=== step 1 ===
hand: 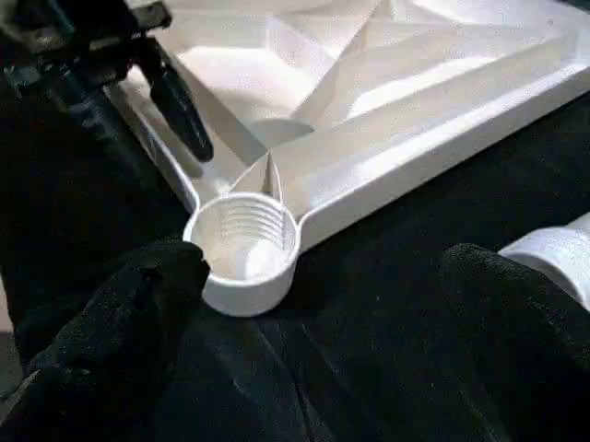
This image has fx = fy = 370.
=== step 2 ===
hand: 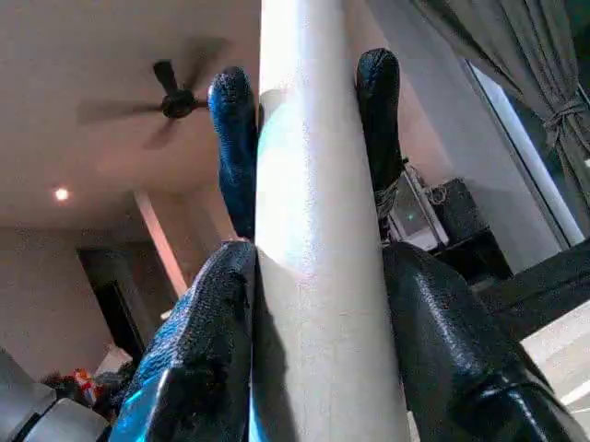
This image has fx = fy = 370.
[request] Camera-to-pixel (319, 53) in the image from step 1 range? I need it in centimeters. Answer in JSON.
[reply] {"answer_cm": 37}
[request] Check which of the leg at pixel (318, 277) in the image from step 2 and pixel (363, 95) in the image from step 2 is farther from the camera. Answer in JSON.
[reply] {"answer": "pixel (363, 95) in the image from step 2"}
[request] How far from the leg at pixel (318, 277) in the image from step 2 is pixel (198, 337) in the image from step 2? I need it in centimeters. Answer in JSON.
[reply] {"answer_cm": 3}
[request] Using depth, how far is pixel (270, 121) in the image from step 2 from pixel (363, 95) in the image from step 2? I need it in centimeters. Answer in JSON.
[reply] {"answer_cm": 3}
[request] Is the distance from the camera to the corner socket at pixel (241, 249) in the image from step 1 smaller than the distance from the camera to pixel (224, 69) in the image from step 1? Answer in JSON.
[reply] {"answer": true}
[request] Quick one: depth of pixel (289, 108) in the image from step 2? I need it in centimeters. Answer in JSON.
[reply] {"answer_cm": 11}
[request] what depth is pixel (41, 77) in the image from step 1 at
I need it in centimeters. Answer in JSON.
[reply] {"answer_cm": 19}
